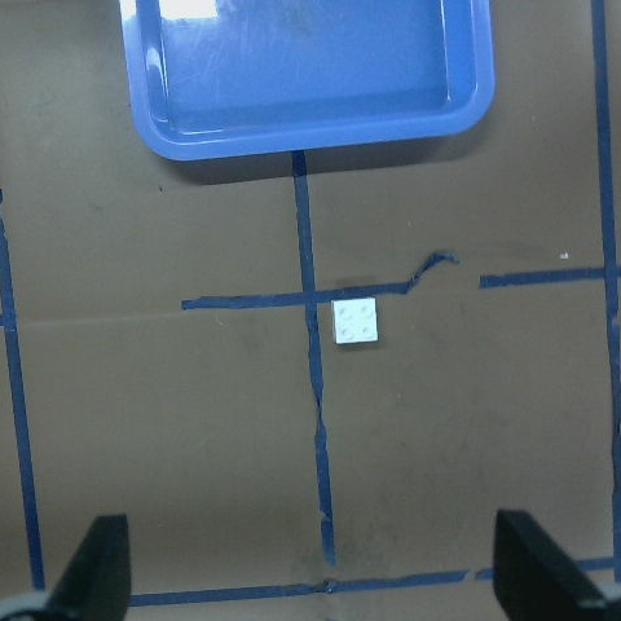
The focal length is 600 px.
Tell me whether the blue tray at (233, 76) is left or right of the end effector.
left
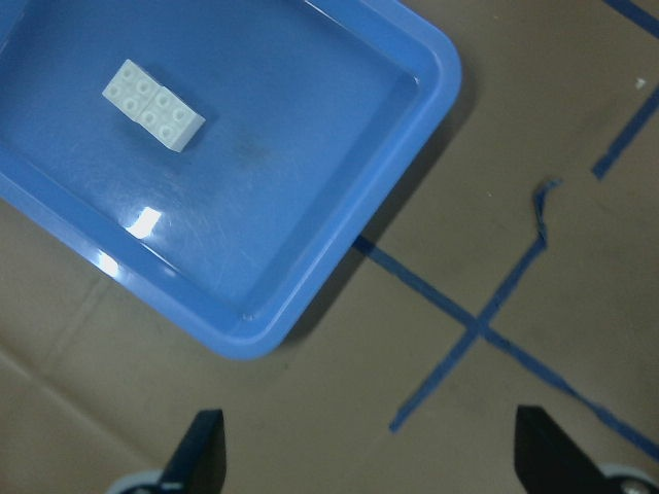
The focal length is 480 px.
Tell me whether the blue tray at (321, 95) is left or right of the end effector.
left
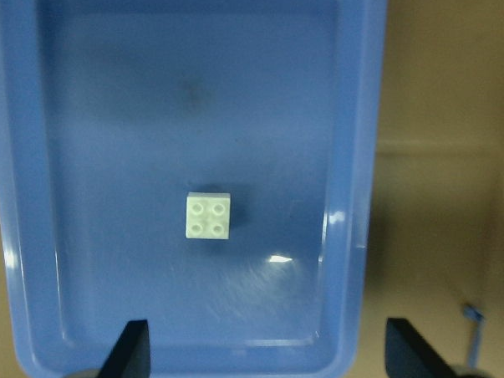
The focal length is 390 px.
Tell me whether the blue tray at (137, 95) is left or right of the end effector.
left
